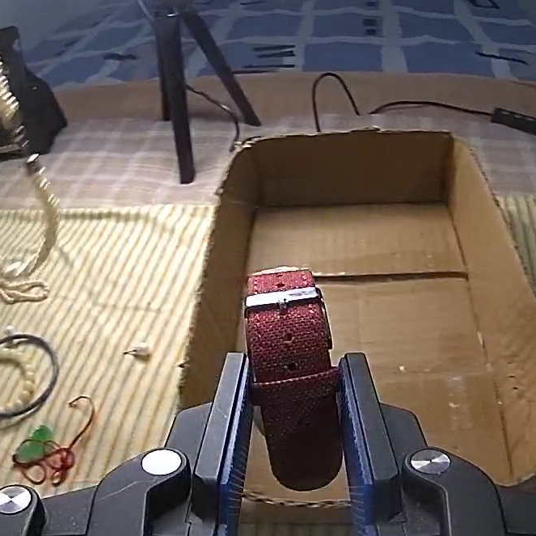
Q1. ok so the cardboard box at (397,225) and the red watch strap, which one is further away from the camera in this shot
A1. The cardboard box.

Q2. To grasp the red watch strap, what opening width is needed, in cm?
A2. About 1.9cm.

